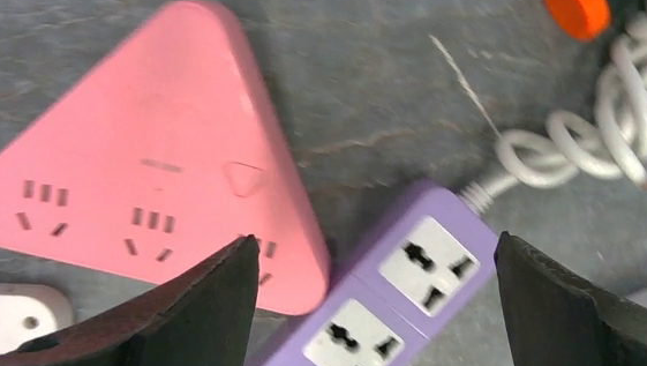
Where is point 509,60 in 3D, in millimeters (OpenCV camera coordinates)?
(92, -60, 238)

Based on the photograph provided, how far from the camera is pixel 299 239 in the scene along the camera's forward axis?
0.21 m

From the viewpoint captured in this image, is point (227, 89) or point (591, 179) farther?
point (591, 179)

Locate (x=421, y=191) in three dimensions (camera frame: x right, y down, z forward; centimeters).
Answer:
(4.4, 0.4, 21.8)

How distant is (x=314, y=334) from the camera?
0.723 feet

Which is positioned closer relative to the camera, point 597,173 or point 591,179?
point 597,173

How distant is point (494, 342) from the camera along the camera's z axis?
254 millimetres

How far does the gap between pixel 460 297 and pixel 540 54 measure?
0.411 feet

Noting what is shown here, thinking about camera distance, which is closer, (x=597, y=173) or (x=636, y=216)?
(x=597, y=173)

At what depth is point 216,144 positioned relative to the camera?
0.20m

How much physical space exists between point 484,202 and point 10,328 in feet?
0.72

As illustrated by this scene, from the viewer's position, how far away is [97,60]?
0.24m

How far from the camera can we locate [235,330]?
5.03 inches

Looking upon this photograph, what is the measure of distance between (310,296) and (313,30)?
0.398ft

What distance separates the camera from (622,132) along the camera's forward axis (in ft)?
0.66

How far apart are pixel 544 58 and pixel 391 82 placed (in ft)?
0.26

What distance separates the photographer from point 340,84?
239 mm
